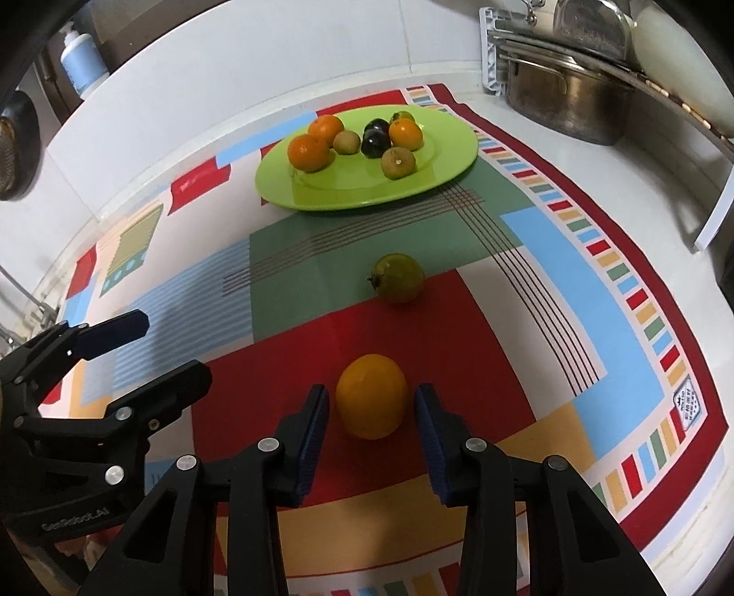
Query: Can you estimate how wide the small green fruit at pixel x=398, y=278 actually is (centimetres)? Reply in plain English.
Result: Just about 2.8 centimetres.
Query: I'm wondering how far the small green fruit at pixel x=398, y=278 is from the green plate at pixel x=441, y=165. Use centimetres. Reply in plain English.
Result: That's roughly 12.7 centimetres.
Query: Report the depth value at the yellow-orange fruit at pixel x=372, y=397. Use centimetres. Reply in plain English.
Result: I'd estimate 10.6 centimetres.
